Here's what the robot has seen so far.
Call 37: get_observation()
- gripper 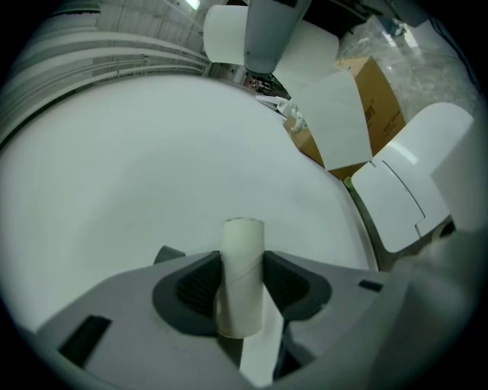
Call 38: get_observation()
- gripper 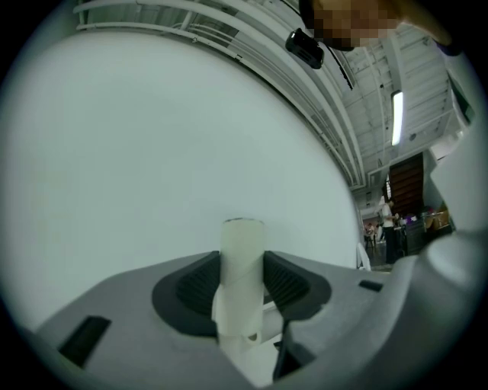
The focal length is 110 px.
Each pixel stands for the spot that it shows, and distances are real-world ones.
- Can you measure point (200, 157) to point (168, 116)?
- Looks like 15.4 cm.
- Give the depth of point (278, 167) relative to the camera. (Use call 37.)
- 45.4 cm or so.
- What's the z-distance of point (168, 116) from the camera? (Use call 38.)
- I'd say 23.8 cm.
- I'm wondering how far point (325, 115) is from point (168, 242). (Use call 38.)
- approx 192.2 cm
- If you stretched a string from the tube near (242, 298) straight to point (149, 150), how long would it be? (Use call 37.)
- Best guess: 35.7 cm.
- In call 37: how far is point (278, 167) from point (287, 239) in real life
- The distance is about 29.5 cm.
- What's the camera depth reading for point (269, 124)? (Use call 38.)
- It's about 55.9 cm away.
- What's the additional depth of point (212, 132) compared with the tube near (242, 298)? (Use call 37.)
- It's 30.7 cm deeper.
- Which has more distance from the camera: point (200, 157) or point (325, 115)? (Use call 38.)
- Point (325, 115) lies farther out.
